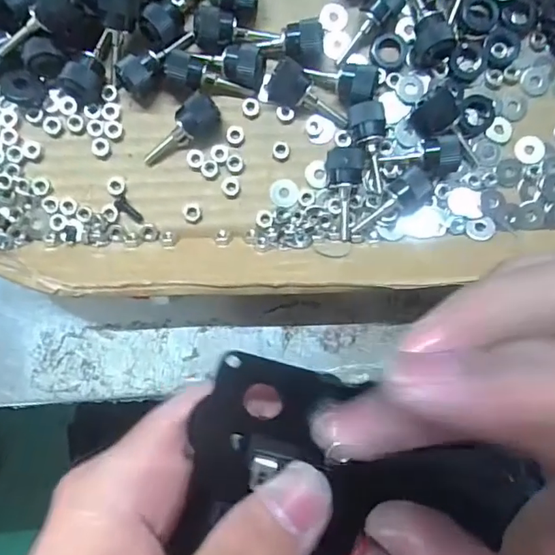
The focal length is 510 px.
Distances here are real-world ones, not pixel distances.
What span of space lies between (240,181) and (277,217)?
0.02 m

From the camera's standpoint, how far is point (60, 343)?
0.694ft

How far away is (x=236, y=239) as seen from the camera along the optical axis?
20.9cm

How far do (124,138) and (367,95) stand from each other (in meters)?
0.10

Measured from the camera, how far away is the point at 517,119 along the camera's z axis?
0.702 feet

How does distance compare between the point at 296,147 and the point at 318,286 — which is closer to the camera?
the point at 318,286

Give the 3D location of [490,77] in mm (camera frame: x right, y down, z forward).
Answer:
(89, -84, 212)

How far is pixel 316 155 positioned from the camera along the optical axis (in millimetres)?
211

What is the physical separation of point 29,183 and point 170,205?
0.06 meters

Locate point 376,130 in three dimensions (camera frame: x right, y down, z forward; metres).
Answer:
(0.040, -0.059, 0.202)

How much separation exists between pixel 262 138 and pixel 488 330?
0.416 ft

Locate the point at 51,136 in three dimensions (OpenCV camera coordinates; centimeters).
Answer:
(-9.2, -5.7, 20.5)

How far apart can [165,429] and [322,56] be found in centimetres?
15.8

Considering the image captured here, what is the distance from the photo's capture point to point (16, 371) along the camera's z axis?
213 millimetres

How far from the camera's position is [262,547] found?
0.13 m

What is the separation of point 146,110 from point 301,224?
7.9 centimetres

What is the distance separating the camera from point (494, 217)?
0.697ft

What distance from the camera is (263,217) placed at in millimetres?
208

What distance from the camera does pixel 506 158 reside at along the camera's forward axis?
0.21m

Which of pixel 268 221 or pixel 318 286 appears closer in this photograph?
pixel 318 286
